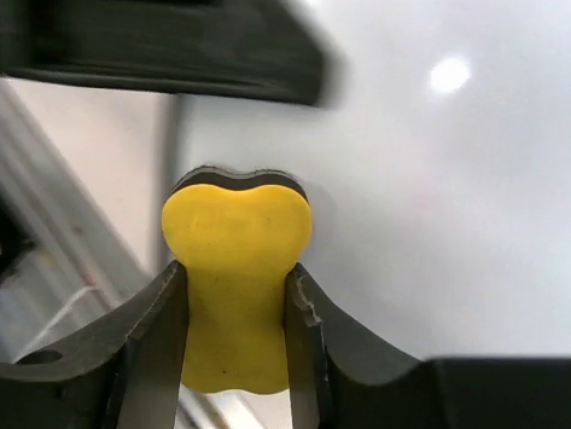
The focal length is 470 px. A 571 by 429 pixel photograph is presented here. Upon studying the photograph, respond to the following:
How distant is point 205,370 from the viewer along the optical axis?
14.9cm

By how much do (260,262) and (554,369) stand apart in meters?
0.101

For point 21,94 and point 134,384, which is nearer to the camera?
point 134,384

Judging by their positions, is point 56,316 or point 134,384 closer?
point 134,384

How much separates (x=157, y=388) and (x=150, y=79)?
0.246 feet

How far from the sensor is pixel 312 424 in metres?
0.079

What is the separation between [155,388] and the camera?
9.7 centimetres

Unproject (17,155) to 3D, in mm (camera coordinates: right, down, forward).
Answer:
(-235, -52, 401)

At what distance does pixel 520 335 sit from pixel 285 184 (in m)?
0.217

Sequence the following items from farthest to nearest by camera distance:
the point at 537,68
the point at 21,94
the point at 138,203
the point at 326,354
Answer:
the point at 21,94 > the point at 138,203 > the point at 537,68 > the point at 326,354

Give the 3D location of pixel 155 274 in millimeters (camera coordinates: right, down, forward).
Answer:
(-98, 45, 349)

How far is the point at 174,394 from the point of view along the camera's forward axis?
0.120 m

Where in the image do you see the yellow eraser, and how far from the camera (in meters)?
(234,268), 0.133 meters

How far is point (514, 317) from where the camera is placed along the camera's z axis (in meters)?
0.282

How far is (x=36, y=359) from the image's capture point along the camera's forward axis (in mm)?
75

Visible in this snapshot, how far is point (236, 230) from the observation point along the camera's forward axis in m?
0.128

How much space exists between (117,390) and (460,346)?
25.9 centimetres

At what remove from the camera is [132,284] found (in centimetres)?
35.5
